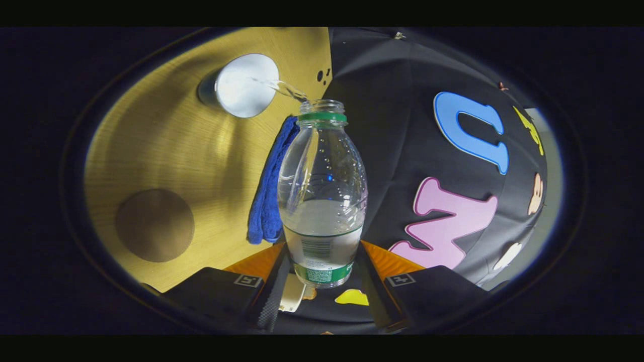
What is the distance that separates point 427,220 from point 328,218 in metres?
0.378

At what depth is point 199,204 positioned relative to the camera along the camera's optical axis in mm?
128

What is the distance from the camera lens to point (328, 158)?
0.295ft

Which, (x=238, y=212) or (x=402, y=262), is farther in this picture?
(x=238, y=212)

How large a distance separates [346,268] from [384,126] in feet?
1.408

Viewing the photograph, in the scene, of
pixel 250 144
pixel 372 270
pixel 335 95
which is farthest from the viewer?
pixel 335 95

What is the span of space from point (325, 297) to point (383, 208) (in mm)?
426

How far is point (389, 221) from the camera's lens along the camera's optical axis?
37.6 centimetres

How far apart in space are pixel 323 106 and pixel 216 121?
12.2cm

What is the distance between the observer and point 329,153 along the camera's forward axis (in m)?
0.090

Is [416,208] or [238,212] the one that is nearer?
[238,212]

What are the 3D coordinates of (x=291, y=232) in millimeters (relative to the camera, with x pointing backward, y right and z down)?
(-106, -23, 32)

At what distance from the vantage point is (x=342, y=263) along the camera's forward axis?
11.5cm

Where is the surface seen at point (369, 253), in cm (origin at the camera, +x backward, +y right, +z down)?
(-11.6, 4.0, 5.8)

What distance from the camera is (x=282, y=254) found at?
0.116 meters

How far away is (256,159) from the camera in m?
0.229

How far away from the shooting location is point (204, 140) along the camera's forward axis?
0.109 meters
